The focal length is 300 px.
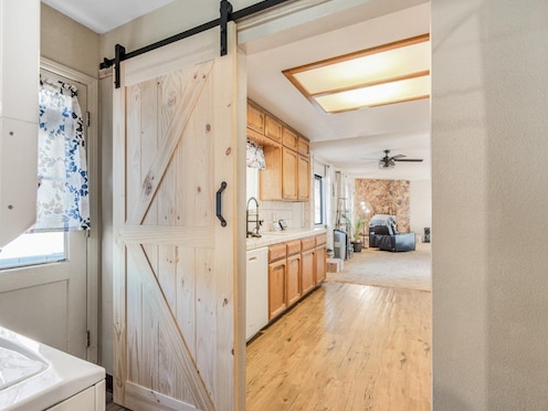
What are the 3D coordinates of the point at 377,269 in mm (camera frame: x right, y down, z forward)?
(2031, 1246, 6021)

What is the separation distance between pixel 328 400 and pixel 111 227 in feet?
6.04

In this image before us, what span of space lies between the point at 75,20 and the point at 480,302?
2.69 m

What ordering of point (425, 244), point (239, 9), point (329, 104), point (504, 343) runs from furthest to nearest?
point (425, 244) → point (329, 104) → point (239, 9) → point (504, 343)

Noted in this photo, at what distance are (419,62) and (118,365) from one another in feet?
10.2

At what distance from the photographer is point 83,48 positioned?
1980 mm

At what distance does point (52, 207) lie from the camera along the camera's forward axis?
1788mm

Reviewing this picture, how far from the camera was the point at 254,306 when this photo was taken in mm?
2787

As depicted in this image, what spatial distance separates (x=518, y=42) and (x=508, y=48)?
0.03 metres

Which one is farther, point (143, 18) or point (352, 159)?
point (352, 159)

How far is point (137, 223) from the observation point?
5.95 feet

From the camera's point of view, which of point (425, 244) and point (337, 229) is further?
point (425, 244)

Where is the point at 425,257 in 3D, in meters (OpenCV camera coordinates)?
(3.60, 1.24, 7.29)

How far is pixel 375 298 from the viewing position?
410cm

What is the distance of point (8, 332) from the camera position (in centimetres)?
85

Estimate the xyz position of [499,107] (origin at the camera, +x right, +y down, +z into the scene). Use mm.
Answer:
(796, -346, 1077)

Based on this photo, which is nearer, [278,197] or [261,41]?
[261,41]

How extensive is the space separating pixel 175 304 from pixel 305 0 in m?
1.70

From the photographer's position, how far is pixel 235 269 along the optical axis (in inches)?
60.7

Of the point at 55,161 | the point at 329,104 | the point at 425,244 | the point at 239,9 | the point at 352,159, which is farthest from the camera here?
the point at 425,244

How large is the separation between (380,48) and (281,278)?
2.33m

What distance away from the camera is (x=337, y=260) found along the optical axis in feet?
18.9

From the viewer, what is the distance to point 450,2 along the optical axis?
113 centimetres
